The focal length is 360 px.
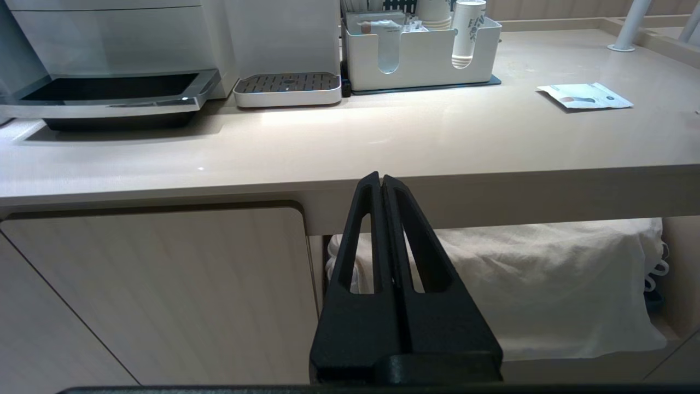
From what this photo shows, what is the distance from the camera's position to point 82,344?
0.668 meters

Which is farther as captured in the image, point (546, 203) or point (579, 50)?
point (579, 50)

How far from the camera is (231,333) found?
0.662m

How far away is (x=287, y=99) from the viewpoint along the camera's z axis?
0.626 metres

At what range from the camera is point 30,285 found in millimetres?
560

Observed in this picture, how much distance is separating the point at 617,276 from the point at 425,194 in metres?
0.585

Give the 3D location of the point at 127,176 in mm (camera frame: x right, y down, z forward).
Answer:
(-301, -36, 481)

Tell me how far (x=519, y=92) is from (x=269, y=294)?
0.580 meters

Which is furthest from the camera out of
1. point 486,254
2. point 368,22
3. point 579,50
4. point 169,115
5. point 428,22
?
point 579,50

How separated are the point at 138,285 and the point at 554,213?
64.8cm

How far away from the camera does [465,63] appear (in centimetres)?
67.4

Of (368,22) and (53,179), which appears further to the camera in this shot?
(368,22)

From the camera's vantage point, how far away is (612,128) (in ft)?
1.813

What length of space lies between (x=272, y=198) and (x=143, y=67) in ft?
1.191

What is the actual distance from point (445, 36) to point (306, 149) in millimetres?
340

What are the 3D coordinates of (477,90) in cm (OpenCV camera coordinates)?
(24.1, -21.3, 67.8)

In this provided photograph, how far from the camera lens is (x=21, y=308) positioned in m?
0.596

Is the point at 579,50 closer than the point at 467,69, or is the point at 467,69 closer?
the point at 467,69

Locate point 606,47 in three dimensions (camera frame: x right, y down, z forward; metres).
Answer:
(0.633, -0.385, 0.878)

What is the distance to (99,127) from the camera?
0.581 m

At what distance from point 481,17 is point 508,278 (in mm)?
530

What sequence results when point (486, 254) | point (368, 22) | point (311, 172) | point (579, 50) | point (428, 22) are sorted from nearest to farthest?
point (311, 172)
point (368, 22)
point (428, 22)
point (486, 254)
point (579, 50)

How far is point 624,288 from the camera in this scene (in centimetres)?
77.8
